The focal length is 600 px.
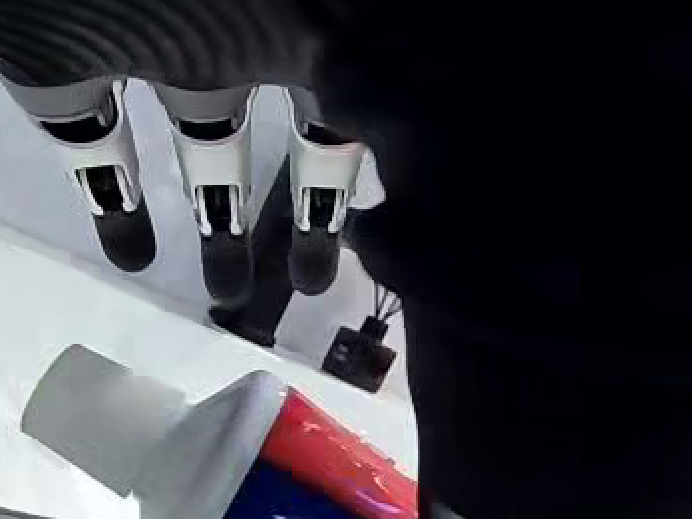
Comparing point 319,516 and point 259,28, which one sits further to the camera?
point 319,516

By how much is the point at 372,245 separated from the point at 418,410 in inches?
0.74

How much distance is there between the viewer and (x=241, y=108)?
0.152m

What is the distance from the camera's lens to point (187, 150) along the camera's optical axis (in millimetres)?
163

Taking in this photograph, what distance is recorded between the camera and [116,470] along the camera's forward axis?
0.123 meters

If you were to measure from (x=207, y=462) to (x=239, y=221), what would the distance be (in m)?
0.091

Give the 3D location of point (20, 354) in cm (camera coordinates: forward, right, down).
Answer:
(18.5, -10.2, 3.0)

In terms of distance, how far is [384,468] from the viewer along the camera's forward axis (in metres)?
0.109

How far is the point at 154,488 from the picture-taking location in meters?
0.117

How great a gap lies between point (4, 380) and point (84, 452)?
0.059m

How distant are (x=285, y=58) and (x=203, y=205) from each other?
11.4 centimetres

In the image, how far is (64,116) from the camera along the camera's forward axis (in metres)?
0.114

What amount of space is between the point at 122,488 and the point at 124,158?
7.7 cm

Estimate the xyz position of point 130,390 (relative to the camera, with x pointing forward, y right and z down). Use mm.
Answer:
(139, -51, 31)

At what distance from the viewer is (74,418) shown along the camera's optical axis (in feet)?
0.445

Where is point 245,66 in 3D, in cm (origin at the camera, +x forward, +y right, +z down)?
(7.8, -1.2, -2.3)

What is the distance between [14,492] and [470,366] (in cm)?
11.5

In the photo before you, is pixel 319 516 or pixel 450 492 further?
pixel 319 516

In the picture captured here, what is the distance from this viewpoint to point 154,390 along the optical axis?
0.455 ft

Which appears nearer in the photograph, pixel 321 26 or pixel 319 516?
pixel 321 26

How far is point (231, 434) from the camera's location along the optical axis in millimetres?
113
